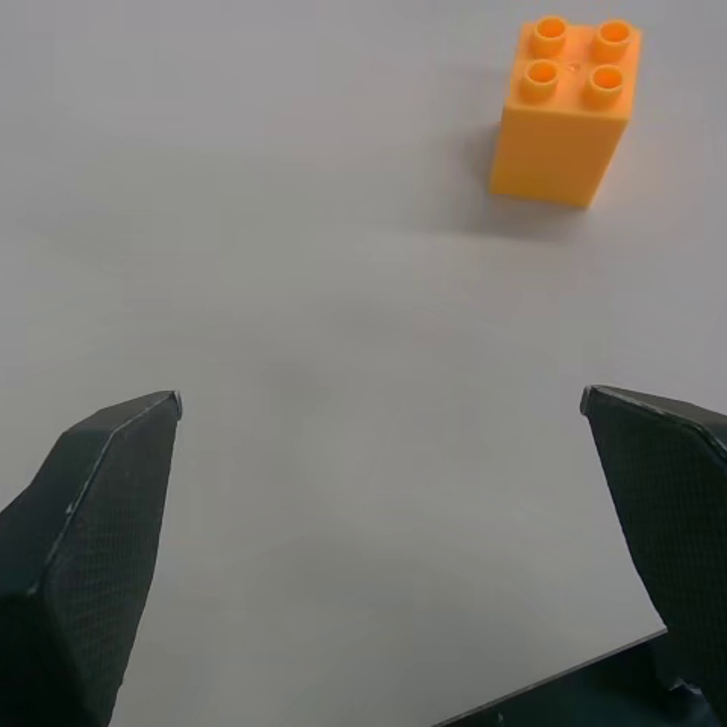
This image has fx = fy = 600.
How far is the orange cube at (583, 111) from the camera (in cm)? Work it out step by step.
Real size ≈ 3.0 cm
Endpoints: (508, 97), (627, 120)
Size in the image = √((627 − 508)² + (120 − 97)²) = 121 px
Depth = focal length × real size / size in the image = 600 × 3.0 / 121 = 14.9 cm
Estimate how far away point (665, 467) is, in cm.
7.7
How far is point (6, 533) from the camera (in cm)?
6.0
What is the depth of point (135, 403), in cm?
9.3
